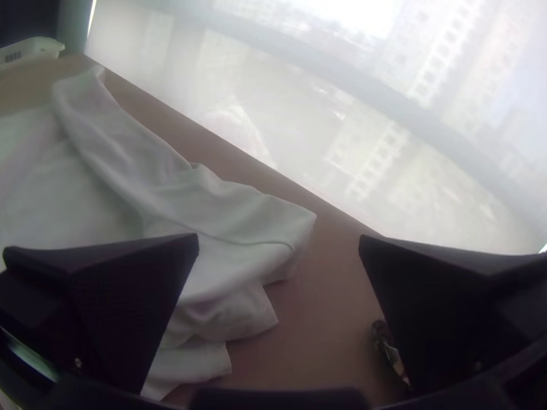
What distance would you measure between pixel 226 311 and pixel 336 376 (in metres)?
0.152

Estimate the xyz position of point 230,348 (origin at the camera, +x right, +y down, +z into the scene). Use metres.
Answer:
(-0.043, 0.145, 0.232)

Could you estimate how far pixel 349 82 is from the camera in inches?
20.77

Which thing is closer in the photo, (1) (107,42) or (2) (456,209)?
(2) (456,209)

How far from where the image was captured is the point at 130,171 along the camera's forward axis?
31.7cm

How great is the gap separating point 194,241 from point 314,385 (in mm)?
225

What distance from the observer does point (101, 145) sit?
31.8 cm

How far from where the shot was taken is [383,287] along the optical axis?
0.285 feet

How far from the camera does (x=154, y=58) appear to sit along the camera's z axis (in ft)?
2.336

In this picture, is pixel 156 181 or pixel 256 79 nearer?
pixel 156 181

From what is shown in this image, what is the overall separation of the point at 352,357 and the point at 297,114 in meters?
0.547

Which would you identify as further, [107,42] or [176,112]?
[107,42]

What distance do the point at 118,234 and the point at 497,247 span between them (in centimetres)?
84.1

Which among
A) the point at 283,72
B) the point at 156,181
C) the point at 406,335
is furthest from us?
the point at 283,72

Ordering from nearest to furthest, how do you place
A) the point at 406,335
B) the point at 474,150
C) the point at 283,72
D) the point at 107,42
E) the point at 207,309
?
the point at 406,335, the point at 207,309, the point at 474,150, the point at 283,72, the point at 107,42

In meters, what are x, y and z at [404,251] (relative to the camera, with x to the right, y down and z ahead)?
(0.040, 0.015, 0.073)

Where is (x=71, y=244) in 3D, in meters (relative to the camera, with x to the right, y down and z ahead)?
(-0.229, 0.052, 0.230)

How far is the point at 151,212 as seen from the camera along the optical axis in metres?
0.274

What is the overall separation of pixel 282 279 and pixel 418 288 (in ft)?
0.828

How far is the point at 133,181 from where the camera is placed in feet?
1.004

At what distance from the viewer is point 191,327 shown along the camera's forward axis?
6.86 inches

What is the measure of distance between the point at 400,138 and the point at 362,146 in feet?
0.313

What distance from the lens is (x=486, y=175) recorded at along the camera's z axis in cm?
46.5
